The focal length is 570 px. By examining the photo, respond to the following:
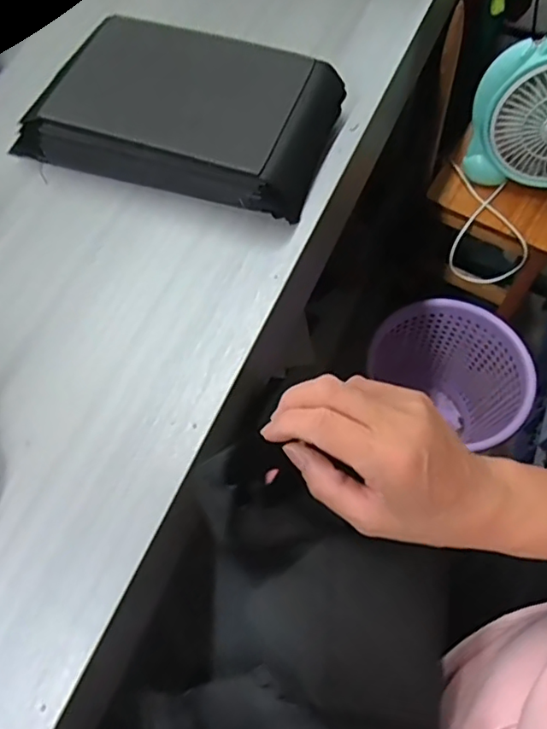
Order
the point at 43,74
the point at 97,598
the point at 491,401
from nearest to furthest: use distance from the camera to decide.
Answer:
1. the point at 97,598
2. the point at 43,74
3. the point at 491,401

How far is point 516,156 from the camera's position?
2.840 feet

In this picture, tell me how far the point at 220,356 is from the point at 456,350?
73.6 centimetres

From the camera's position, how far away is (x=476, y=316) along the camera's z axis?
1.005 meters

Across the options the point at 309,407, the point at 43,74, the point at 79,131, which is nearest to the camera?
the point at 309,407

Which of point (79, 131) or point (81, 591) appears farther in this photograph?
point (79, 131)

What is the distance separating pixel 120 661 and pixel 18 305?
320 millimetres

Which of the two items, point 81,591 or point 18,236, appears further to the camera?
point 18,236

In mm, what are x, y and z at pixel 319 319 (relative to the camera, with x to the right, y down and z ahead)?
(88, -87, 1111)

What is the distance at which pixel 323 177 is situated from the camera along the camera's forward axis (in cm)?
55.4

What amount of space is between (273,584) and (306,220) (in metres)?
0.333

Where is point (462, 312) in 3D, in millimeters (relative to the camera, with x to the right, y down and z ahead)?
(334, -91, 1015)

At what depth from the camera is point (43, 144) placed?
55.0 centimetres

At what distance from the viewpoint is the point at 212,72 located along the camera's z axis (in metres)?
0.537

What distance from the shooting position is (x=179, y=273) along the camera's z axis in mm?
513

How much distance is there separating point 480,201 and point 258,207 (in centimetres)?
51.7

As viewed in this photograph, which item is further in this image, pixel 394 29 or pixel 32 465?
pixel 394 29

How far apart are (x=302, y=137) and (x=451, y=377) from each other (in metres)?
0.743

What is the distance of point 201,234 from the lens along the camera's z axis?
0.526m

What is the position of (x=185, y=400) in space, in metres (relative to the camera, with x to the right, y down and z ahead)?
(-0.071, 0.029, 0.463)

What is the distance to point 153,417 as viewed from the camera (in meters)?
0.458

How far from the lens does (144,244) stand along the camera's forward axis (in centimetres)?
52.8

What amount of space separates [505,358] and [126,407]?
2.476 feet
